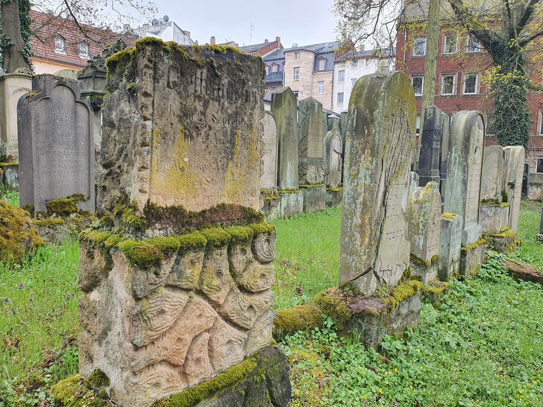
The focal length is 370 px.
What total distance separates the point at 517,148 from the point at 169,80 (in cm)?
1026

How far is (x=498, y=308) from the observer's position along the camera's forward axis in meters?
4.82

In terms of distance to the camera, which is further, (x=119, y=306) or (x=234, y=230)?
(x=234, y=230)

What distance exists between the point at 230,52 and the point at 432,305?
4.12m

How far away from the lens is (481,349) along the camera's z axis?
12.4 ft

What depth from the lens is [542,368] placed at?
3465mm

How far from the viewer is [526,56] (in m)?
19.6

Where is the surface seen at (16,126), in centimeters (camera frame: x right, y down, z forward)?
(-642, -193, 925)

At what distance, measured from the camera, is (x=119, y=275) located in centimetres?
177

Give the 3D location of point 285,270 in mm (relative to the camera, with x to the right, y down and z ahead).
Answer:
(196, 920, 5016)

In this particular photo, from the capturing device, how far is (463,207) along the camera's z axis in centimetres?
613

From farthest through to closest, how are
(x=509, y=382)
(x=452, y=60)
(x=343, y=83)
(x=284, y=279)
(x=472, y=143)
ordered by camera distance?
(x=343, y=83) > (x=452, y=60) > (x=472, y=143) > (x=284, y=279) > (x=509, y=382)

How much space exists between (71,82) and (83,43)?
1619 cm

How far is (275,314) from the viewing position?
3.40m

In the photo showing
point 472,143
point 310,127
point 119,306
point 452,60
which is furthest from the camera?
point 452,60

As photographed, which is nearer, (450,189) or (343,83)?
(450,189)

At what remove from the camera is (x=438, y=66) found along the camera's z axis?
26453 millimetres

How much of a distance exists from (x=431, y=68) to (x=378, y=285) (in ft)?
40.2

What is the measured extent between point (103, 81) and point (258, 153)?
9272 millimetres

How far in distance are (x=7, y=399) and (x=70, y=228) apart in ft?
12.4

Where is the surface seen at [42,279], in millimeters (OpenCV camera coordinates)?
(-2189, 731, 3520)

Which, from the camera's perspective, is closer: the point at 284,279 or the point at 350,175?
the point at 350,175

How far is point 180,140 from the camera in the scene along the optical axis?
1.92m
